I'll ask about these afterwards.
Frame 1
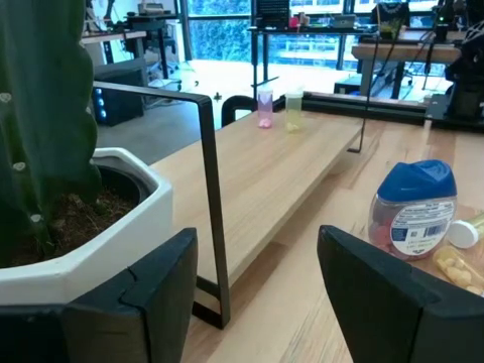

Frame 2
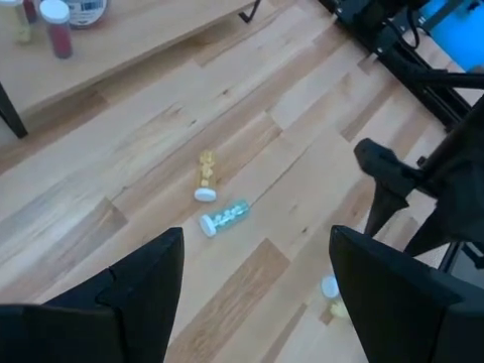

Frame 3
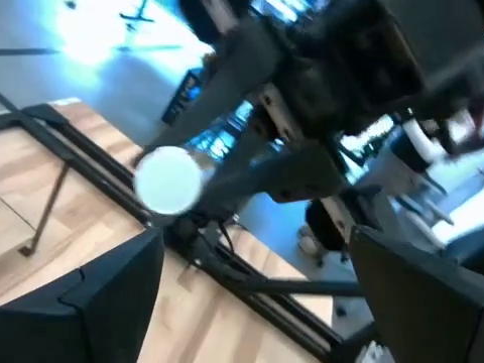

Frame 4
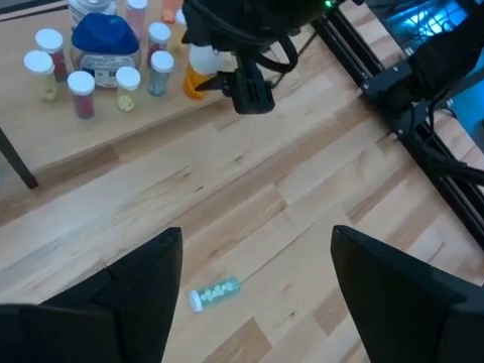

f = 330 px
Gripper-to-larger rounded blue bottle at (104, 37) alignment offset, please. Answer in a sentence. Centering the claw on the larger rounded blue bottle at (104, 37) means moving it 14.1 cm left and 8.4 cm up.
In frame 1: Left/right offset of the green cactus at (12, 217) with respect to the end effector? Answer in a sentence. In the left-right direction, the green cactus at (12, 217) is displaced from the claw by 11.1 cm left.
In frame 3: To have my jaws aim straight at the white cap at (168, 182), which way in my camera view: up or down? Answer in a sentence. In the camera picture, the jaws need to travel toward the white cap at (168, 182) by going up.
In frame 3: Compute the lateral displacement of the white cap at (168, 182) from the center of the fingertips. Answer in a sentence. The left/right gap between the gripper fingers and the white cap at (168, 182) measures 3.3 cm left.
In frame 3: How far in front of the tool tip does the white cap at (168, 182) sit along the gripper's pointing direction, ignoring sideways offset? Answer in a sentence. Moving straight along its axis, the tool tip reaches the level of the white cap at (168, 182) after 2.5 cm.
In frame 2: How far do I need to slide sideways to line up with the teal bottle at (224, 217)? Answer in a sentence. The horizontal offset in the image from the tool tip to the teal bottle at (224, 217) is 1.5 cm left.
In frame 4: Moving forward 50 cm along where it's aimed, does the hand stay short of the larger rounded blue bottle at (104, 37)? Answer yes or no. no
